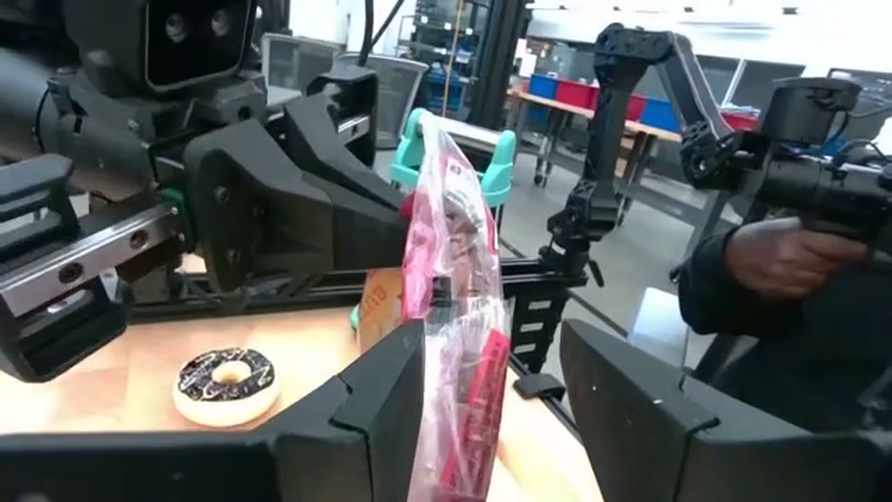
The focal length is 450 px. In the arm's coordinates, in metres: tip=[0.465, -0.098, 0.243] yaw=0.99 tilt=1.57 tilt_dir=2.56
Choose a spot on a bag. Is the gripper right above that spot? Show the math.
Bag: pixel (453, 321)
Where the gripper would land: (479, 389)
Error right in the picture ≈ -0.008 m
Error up in the picture ≈ 0.013 m
Picture right, in the arm's axes = (cos(yaw), sin(yaw)) = (cos(0.99), sin(0.99)) = (0.549, 0.836)
Picture up, in the arm's axes = (-sin(yaw), cos(yaw)) = (-0.836, 0.549)
Move = error right · picture right + error up · picture up = -0.008 · (0.549, 0.836) + 0.013 · (-0.836, 0.549) = (-0.015, 0.000) m
New position = tip + move = (0.465, -0.098) + (-0.015, 0.000) = (0.450, -0.098) m
Length of the move = √((-0.015)² + 0.000²) = 0.015 m
Lined up (within 0.02 m)? 0.015 < 0.02, so yes
